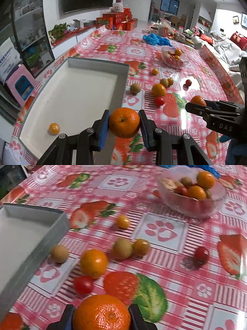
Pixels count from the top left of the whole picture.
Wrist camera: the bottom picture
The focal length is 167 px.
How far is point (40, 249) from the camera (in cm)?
23.1
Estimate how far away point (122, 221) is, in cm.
24.3
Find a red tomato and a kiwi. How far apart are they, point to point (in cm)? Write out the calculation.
Red tomato: pixel (84, 284), depth ≈ 18.9 cm
Kiwi: pixel (59, 253), depth ≈ 22.5 cm
Offset in the image plane ≈ 5.4 cm
Depth offset = 22.5 − 18.9 = 3.6 cm
Distance = √(offset in the image plane² + depth offset²) = √(5.4² + 3.6²) = 6.5 cm
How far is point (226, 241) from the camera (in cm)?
19.7
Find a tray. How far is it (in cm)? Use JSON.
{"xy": [51, 236], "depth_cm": 24.1}
